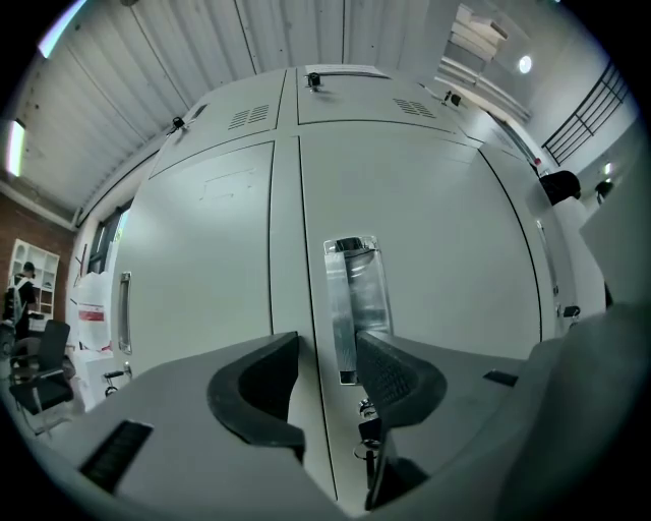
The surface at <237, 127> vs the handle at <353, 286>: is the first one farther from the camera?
Yep
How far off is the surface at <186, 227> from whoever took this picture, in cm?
14.0 centimetres
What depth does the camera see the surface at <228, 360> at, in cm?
5.1 centimetres
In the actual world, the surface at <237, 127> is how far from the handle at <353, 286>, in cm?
29.6 centimetres
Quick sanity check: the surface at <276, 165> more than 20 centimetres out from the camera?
Nope
